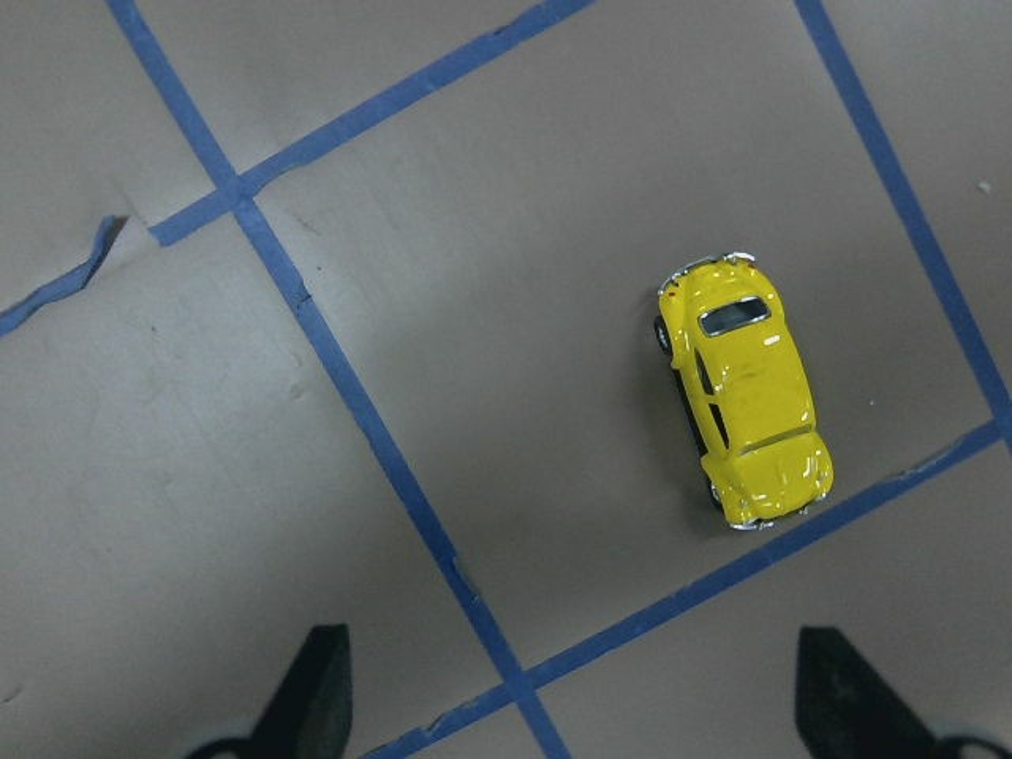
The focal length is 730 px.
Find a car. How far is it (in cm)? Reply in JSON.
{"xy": [721, 331], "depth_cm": 27.3}
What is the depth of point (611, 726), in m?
0.29
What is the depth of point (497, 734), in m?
0.29
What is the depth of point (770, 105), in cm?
27.2
